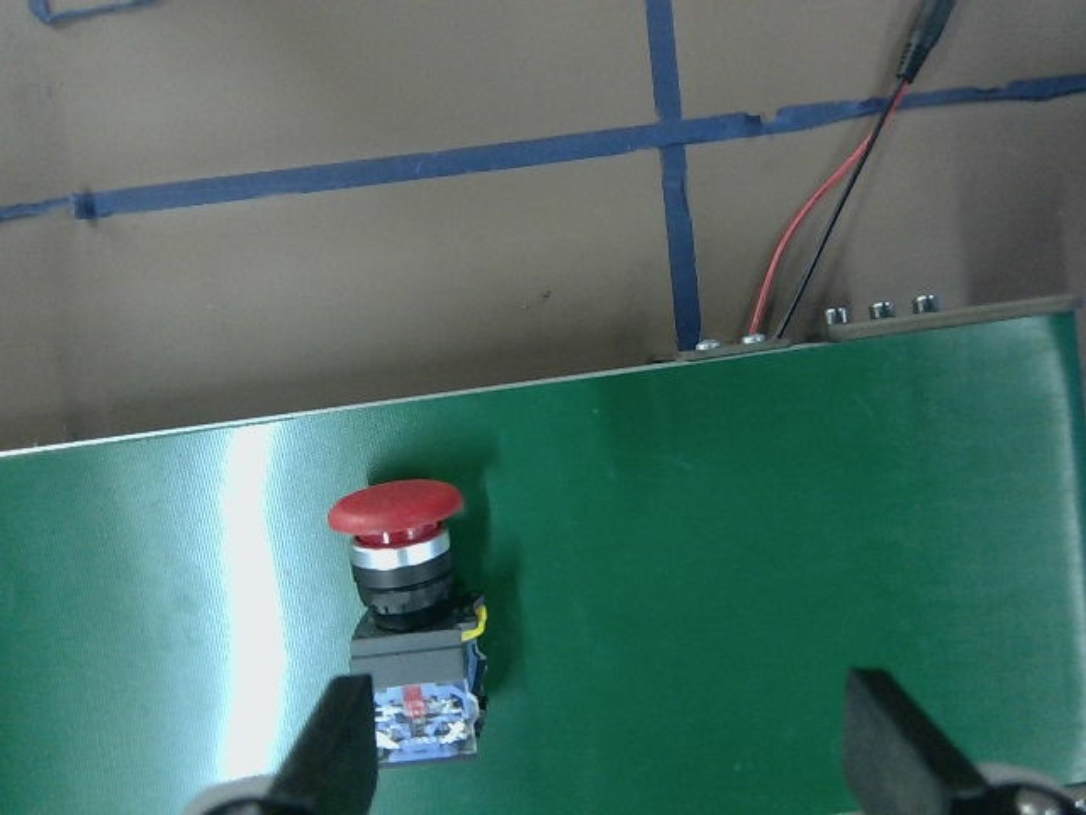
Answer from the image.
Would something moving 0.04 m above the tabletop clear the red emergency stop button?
Yes
